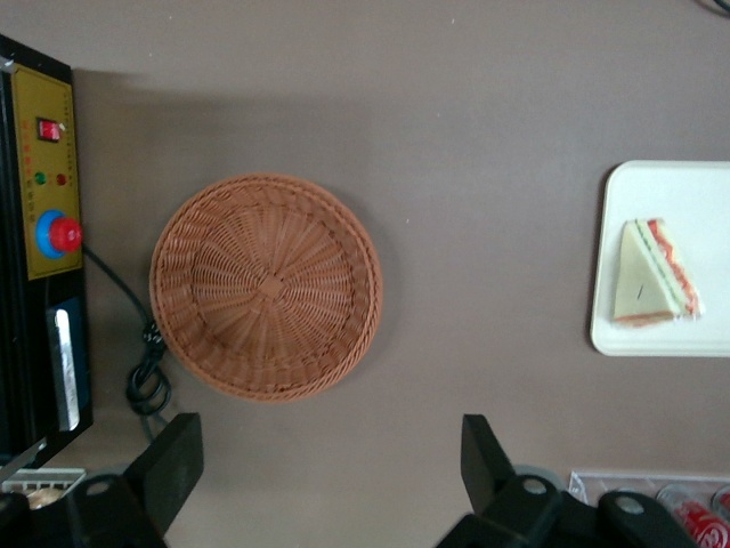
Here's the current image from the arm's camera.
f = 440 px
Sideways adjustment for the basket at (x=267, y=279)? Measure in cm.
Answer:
From here, 12.0 cm to the left.
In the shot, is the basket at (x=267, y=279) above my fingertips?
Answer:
Yes.
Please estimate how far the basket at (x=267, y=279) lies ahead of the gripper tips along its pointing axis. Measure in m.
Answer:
0.431 m more.
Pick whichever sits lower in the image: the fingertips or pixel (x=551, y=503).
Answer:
Pixel (x=551, y=503) is lower in the image.
